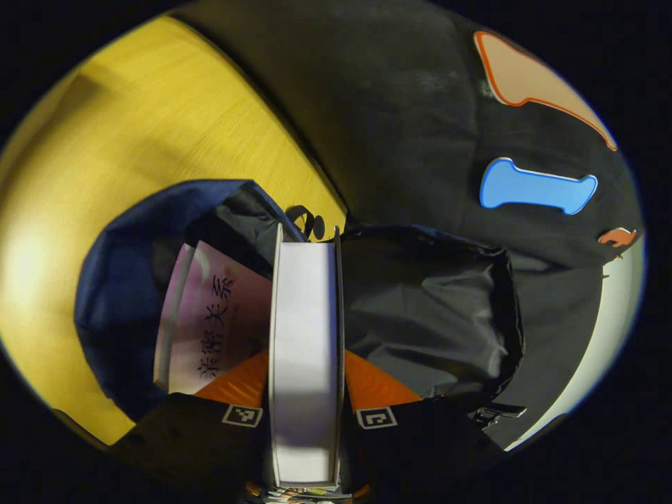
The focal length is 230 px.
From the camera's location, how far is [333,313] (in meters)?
0.113

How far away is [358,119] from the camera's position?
9.97 inches

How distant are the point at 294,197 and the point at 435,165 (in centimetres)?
24.8

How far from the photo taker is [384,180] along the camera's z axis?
1.229 ft

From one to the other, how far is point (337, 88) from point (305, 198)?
0.241 meters

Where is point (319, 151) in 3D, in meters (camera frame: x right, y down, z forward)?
(-0.024, -0.197, 0.352)

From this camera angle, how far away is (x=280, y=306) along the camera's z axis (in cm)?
11.3

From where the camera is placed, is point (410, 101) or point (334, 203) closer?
point (410, 101)

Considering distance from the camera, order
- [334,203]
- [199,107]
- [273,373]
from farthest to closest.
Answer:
[334,203]
[199,107]
[273,373]

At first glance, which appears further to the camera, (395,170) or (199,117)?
(395,170)

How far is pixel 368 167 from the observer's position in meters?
0.352

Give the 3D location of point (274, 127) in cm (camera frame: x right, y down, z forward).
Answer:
(-8.8, -22.2, 28.8)

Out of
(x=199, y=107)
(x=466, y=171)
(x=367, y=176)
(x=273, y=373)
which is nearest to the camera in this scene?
(x=273, y=373)

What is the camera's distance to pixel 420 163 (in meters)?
0.307

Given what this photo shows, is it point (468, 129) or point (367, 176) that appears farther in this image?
point (367, 176)

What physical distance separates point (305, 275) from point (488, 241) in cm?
56.0

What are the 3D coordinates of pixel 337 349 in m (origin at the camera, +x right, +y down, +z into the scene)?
(0.002, 0.056, 0.103)

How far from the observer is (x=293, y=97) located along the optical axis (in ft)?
0.771

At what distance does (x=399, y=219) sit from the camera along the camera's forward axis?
1.637 ft

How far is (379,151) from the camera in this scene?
30.7 cm

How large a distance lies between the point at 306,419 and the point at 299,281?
0.278ft

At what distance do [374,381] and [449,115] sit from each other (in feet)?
1.016
